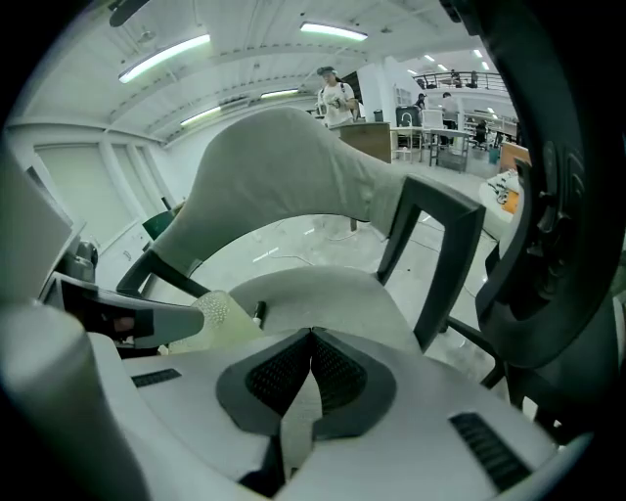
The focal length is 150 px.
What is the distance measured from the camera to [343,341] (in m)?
0.08

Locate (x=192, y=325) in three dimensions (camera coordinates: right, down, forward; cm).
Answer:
(-10.2, 5.7, 9.7)

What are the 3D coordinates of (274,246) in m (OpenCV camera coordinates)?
(-0.347, -0.100, 1.271)

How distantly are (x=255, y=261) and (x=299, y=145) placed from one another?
104.4cm

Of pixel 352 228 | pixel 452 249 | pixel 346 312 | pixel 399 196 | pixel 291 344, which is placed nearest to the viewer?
pixel 291 344

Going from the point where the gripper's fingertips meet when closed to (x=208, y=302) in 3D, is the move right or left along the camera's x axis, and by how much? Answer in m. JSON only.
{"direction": "left", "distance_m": 0.093}

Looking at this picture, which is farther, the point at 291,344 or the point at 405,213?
the point at 405,213

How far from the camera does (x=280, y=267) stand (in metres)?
1.04

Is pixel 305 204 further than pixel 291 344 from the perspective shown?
Yes

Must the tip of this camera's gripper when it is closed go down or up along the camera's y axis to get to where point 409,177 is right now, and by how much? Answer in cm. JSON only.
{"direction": "up", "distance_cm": 15.2}

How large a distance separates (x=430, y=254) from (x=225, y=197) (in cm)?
108.5

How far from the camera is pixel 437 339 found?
45.5cm

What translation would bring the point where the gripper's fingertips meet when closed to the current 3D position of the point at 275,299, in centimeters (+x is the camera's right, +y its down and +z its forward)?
(-7.3, 3.5, 18.9)

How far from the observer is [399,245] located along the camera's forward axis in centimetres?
21.9

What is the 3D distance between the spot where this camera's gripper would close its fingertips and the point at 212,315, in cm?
8.3

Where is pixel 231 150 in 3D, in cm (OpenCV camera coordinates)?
(-19.2, -24.9, 27.3)

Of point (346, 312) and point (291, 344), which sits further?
point (346, 312)

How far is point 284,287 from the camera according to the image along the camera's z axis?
318mm

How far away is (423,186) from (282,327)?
288mm

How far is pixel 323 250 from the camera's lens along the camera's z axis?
3.520 feet

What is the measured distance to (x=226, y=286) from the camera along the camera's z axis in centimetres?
102.8

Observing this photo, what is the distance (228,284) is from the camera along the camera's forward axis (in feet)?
3.42

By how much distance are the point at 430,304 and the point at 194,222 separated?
46.7 cm

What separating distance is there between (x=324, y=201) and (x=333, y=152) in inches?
4.06

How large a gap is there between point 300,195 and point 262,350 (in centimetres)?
32.1

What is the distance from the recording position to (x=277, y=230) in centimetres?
147.6

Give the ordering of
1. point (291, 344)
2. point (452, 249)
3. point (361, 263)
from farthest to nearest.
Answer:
point (361, 263), point (452, 249), point (291, 344)
